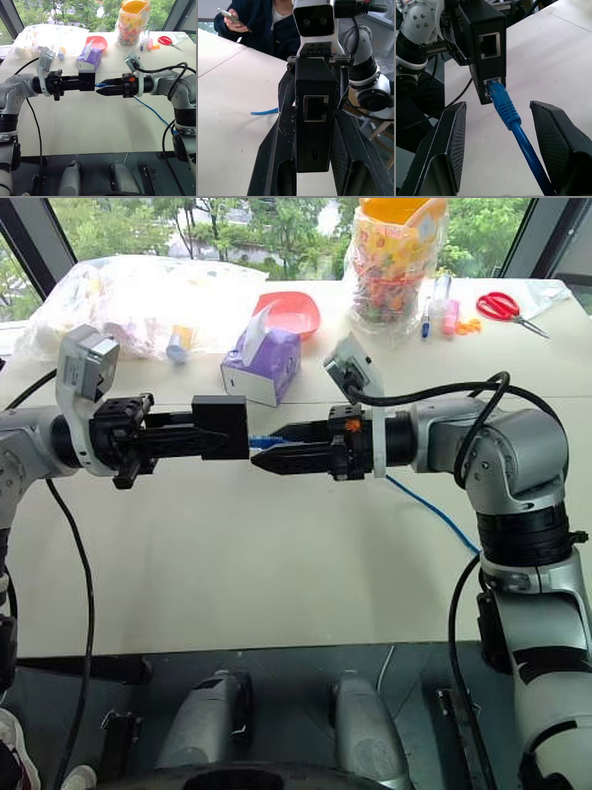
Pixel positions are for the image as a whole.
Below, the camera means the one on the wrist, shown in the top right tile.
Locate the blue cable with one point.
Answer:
(508,114)

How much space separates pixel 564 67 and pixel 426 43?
0.258 m

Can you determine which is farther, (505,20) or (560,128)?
(505,20)

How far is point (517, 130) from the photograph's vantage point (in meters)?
0.081

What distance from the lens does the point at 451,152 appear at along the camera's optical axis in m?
0.060

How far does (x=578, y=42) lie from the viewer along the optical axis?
0.365m

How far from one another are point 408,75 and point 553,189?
269mm

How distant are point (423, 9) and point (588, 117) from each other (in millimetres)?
271

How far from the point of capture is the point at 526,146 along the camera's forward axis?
0.249 feet

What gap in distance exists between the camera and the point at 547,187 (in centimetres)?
7.1

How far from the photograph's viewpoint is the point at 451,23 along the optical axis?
14.5 centimetres

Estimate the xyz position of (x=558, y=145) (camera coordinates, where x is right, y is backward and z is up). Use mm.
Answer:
(27, -68, -20)

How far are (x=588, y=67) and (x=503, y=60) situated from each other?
24.9 centimetres

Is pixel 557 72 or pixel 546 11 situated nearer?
pixel 557 72

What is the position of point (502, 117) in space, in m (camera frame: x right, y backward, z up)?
(0.005, -0.092, -0.011)

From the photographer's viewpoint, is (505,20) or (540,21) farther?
(540,21)

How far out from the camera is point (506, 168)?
0.229 meters

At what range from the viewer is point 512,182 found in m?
0.213
